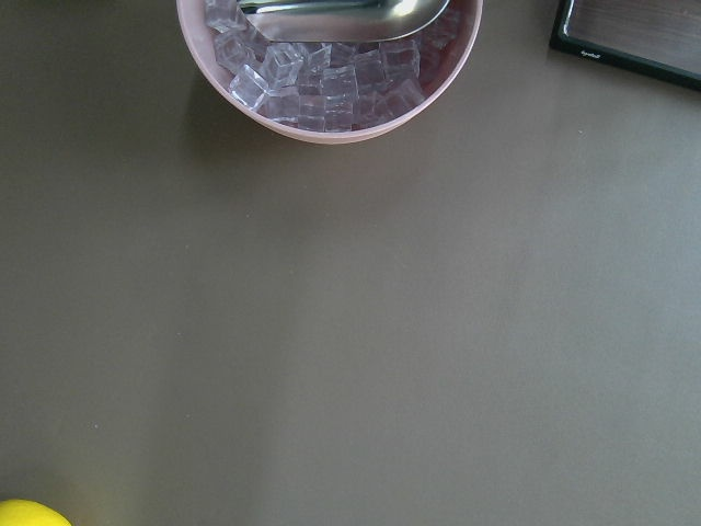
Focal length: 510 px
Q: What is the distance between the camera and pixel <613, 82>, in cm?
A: 42.4 cm
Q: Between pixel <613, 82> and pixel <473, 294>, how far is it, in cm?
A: 21.5 cm
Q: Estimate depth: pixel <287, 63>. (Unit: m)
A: 0.352 m
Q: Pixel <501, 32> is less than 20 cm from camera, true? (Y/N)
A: N
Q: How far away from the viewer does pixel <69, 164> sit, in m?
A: 0.408 m
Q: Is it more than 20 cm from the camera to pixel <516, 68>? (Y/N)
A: Y
